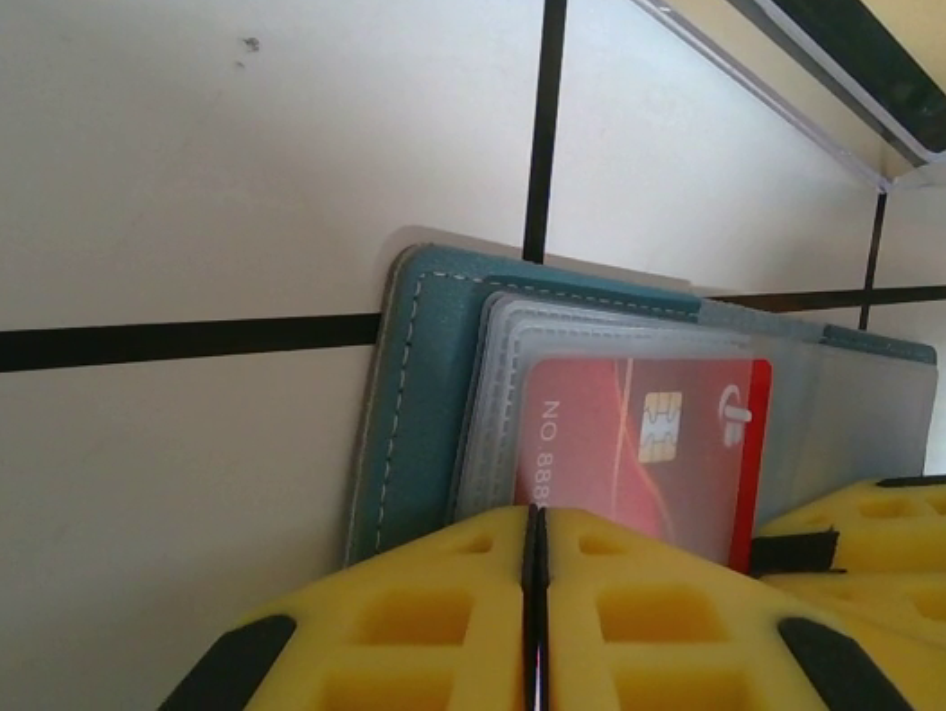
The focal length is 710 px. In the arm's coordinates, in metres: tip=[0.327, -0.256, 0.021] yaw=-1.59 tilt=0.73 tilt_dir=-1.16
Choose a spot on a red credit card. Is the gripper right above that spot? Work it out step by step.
Red credit card: at (650, 445)
Where the gripper would land: (478, 504)
Error right in the image ≈ 0.023 m
Error up in the image ≈ 0.007 m
Image right, in the arm's axes = (cos(yaw), sin(yaw)) = (cos(-1.59), sin(-1.59)) = (-0.019, -1.000)
Image up, in the arm's axes = (-sin(yaw), cos(yaw)) = (1.000, -0.019)
Move = error right × image right + error up × image up = 0.023 × (-0.019, -1.000) + 0.007 × (1.000, -0.019) = (0.007, -0.023) m
New position = tip + move = (0.327, -0.256) + (0.007, -0.023) = (0.334, -0.279) m
Distance to move = √(0.007² + (-0.023)²) = 0.024 m
Lined up (within 0.02 m)? 0.024 ≥ 0.02, so no
